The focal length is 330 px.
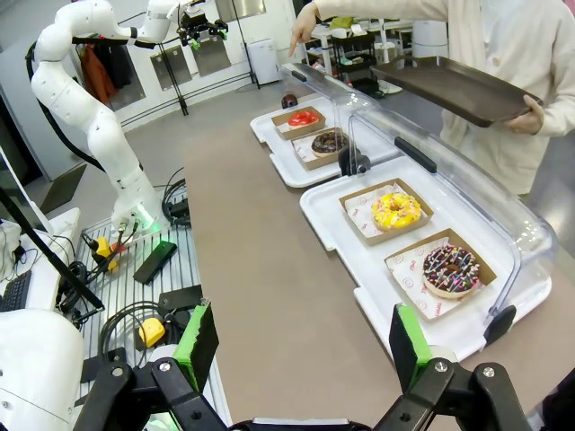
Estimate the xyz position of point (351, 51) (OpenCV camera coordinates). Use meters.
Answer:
(0.619, -1.668, 2.836)

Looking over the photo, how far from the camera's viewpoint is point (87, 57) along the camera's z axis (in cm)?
297.9

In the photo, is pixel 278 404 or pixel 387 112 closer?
pixel 278 404

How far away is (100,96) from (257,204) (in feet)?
12.051

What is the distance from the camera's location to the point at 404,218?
56.4 centimetres

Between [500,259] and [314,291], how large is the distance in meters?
0.332

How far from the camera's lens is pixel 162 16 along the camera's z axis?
84.5cm

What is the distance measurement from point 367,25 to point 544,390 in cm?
328.2

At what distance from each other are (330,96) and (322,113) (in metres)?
0.372

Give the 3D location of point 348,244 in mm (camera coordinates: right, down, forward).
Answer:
(109, 40, 587)

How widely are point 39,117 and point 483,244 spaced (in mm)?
4622

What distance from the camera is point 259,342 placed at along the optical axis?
0.486 metres

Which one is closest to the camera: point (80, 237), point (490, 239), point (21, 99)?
point (490, 239)

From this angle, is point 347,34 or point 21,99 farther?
point 21,99

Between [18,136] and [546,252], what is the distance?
517.4 cm

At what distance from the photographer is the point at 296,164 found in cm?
81.6

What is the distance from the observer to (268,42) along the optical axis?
361.9cm

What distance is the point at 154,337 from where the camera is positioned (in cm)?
66.0

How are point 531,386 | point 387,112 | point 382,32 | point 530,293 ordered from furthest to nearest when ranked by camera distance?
point 382,32 → point 387,112 → point 530,293 → point 531,386

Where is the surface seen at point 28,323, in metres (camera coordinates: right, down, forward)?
(-0.292, 0.114, 0.270)

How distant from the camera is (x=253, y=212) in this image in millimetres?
725

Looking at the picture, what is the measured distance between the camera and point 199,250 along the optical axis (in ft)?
2.207

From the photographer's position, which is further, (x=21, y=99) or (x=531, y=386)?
(x=21, y=99)
